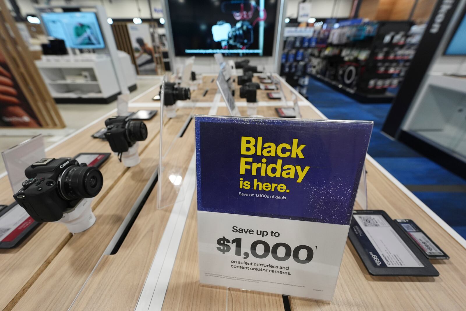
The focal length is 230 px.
Q: Need the farther of the black dslr camera seen at (57, 187) and the blue and white sign from the camera.
A: black dslr camera
Q: Grasp planning: width of the blue and white sign (millimetres)? A rough figure will do.
A: 226
Q: If I'm looking through this camera, how far away is the camera lens seen at (80, 182) (millimetres)? A rough figure will do.
A: 417
Q: Width of the camera lens seen at (80, 182) please. Measure in millimetres. A rough figure will do.
A: 58
